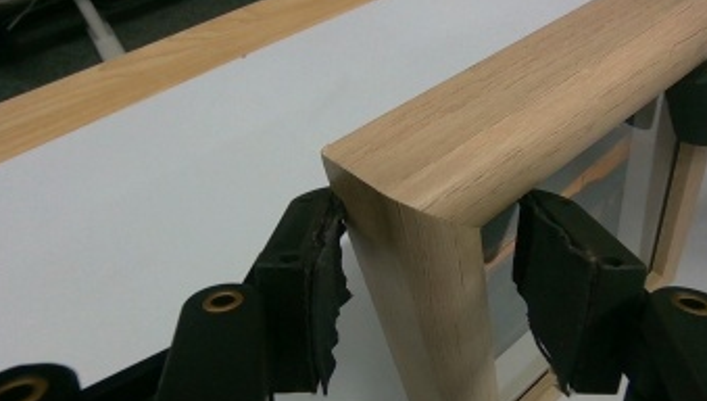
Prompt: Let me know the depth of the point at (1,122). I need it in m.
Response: around 0.323 m

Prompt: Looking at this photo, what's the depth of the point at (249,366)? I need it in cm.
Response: around 5.8 cm

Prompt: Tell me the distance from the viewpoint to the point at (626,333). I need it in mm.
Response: around 66 mm

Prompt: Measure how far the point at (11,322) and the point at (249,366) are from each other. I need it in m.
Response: around 0.201 m

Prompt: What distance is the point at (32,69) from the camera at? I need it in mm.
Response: around 1428 mm

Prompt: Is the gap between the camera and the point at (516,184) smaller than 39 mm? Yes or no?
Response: no

